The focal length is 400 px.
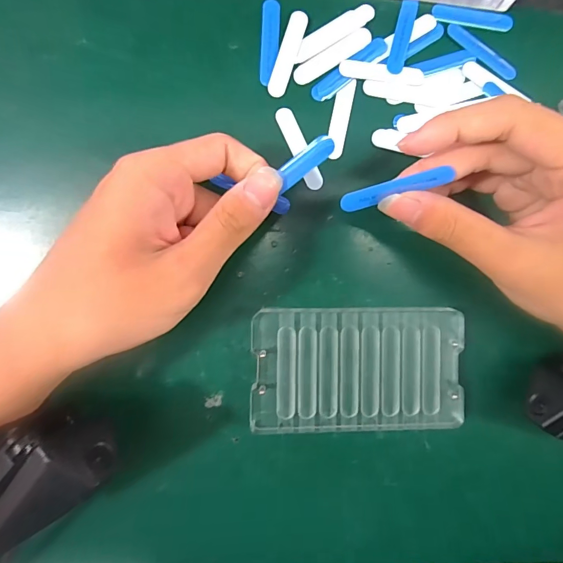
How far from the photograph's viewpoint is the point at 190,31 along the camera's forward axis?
0.227 m

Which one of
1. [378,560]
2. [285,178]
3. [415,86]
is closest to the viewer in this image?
[285,178]

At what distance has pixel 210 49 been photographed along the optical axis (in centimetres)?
22.8

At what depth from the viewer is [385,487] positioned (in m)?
0.247

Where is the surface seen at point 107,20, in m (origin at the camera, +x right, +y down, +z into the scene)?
(-0.099, -0.150, 0.227)

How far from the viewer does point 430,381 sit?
0.753 feet

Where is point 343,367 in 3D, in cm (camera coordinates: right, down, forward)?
(3.6, 4.8, 23.0)

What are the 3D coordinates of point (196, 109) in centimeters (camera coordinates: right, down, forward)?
(-4.9, -10.2, 23.4)

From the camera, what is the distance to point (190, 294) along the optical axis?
176mm

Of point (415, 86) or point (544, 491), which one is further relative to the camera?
point (544, 491)

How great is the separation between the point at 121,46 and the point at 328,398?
23.3 cm

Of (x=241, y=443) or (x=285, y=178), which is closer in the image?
(x=285, y=178)

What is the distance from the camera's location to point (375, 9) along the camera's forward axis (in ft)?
0.723

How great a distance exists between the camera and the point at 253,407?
0.241 metres

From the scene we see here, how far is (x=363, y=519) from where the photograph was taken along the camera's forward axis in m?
0.248

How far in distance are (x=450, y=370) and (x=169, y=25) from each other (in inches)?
10.19

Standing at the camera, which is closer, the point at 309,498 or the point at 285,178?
the point at 285,178

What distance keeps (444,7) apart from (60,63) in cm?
22.8

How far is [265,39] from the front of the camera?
0.735 feet

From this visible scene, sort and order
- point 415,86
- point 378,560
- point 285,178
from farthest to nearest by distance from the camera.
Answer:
point 378,560 > point 415,86 > point 285,178

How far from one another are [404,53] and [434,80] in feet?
0.080

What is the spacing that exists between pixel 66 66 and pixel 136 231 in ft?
0.450

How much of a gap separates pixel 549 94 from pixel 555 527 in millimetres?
272
